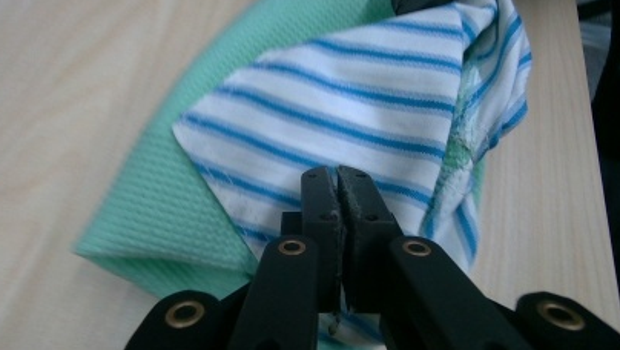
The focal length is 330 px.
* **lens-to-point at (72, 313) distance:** 11.5 centimeters
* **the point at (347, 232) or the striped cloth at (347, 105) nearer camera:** the point at (347, 232)
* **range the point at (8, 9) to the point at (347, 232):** 20.3 centimeters
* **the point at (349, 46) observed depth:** 11.7 centimeters
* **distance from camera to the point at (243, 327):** 5.0 centimeters
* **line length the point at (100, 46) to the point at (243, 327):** 16.7 centimeters
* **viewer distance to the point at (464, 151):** 10.0 centimeters
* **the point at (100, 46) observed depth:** 15.9 centimeters
